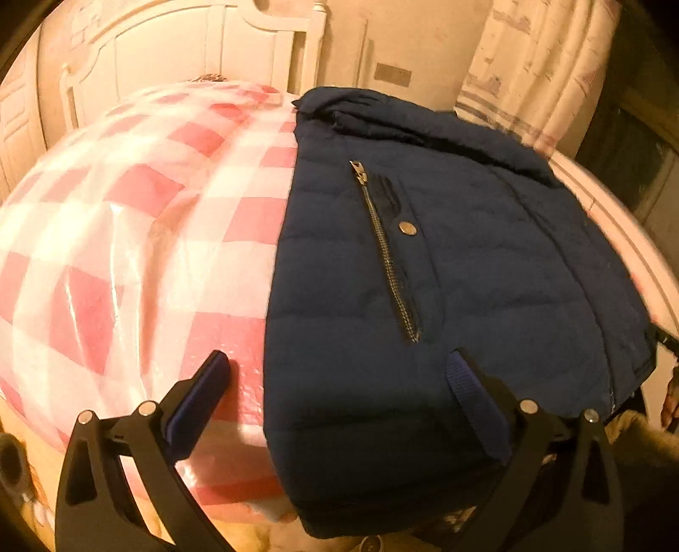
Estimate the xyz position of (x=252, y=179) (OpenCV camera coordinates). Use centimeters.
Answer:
(-8.2, -9.7, 23.0)

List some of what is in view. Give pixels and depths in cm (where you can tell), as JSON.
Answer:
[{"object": "bed", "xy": [127, 221], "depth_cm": 13.5}, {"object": "white headboard", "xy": [178, 46]}, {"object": "patterned curtain", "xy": [534, 63]}, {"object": "round metal snap", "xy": [408, 229], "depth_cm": 18.2}]

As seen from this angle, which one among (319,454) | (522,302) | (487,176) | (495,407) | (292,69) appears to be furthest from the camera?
(292,69)

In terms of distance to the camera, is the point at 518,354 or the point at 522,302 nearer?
the point at 518,354

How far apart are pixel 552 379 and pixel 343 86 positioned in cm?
129.5

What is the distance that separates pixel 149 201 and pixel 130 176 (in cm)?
4.5

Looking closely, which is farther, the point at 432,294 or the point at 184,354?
the point at 432,294

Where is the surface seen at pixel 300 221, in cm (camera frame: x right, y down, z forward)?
(-2.6, -4.0, 17.2)

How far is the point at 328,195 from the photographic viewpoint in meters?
0.195

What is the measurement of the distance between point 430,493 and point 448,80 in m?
1.468

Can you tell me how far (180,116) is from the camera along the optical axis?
238 mm

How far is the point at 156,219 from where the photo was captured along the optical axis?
0.487 feet

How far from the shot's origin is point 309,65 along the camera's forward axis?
84.7cm

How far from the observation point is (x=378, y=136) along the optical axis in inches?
11.62

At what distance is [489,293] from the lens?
0.147 m

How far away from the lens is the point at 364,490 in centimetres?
7.8

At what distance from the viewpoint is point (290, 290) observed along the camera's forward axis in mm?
136

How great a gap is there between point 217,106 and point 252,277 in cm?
31.0
